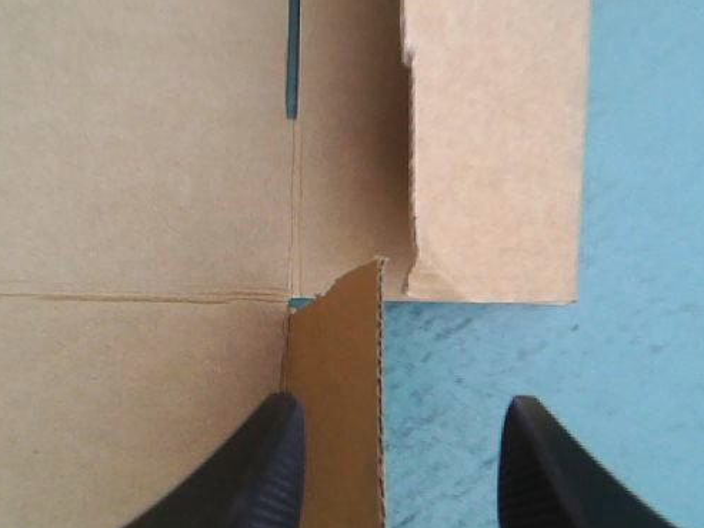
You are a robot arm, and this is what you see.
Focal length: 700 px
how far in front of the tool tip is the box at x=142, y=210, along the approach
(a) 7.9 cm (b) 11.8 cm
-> (b) 11.8 cm
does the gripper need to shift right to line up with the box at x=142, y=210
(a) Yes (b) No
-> (b) No
